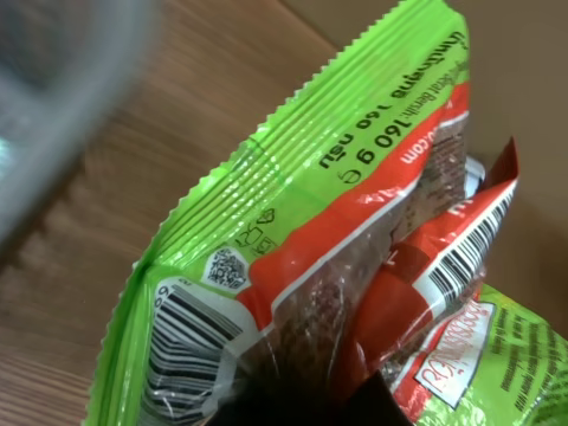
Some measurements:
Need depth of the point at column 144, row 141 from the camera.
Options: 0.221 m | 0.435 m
0.435 m
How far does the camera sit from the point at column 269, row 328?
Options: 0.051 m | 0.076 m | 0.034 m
0.076 m
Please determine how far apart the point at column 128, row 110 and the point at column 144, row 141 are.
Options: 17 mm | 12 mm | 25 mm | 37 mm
37 mm
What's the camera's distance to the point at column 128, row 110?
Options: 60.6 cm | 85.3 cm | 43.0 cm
43.0 cm
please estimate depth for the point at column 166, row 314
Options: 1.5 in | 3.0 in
3.0 in
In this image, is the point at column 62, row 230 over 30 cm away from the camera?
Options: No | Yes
Yes
